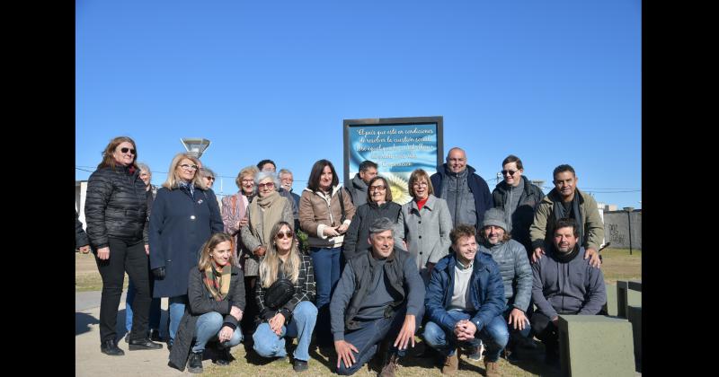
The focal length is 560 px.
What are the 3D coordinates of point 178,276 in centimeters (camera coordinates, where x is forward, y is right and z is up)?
(541, -176, -86)

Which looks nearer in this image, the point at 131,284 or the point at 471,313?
the point at 471,313

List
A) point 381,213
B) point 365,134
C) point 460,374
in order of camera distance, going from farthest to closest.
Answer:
point 365,134 → point 381,213 → point 460,374

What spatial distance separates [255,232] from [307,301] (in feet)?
3.27

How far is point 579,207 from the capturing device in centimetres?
572

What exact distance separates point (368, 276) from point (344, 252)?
701 millimetres

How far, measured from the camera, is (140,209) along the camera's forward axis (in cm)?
540

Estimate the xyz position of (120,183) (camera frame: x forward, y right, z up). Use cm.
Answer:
(524, -225, 5)

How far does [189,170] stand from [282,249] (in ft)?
4.13

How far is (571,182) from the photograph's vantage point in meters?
5.68

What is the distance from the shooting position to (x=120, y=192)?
5234 millimetres

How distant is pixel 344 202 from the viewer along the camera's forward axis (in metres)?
6.07

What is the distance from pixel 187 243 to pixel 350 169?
282 cm

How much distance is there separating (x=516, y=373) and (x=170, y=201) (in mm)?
3620

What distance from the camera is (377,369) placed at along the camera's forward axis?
16.2 feet

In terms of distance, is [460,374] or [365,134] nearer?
[460,374]

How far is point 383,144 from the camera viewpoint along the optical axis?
304 inches

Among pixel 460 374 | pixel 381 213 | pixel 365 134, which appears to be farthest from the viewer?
pixel 365 134

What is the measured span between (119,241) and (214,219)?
3.17 ft

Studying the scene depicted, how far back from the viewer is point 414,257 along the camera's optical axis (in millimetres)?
5754

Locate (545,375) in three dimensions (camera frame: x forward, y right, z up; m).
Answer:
(4.78, 1.60, -1.61)

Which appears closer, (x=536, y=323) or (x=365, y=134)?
(x=536, y=323)

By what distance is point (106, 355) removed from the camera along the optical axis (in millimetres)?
5285
